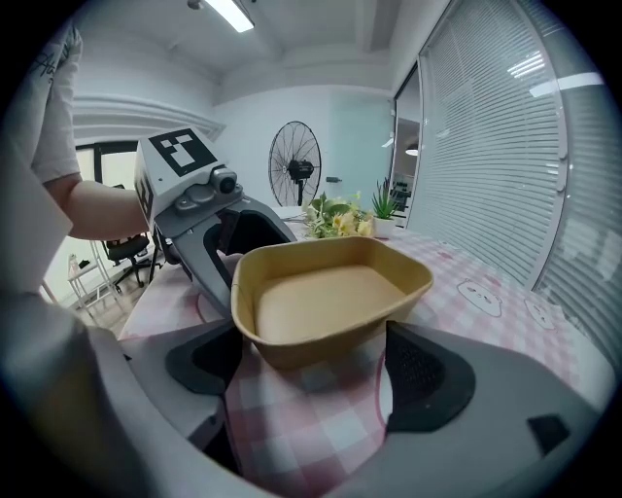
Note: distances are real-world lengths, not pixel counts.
Measure the straight-line distance from point x=415, y=217 to point x=265, y=218.
Answer:
52.0 inches
Measure the straight-line distance from point x=208, y=232 to point x=432, y=228.
Answer:
45.9 inches
Measure the straight-line distance from point x=221, y=298 to point x=288, y=377.
Answer:
2.9 inches
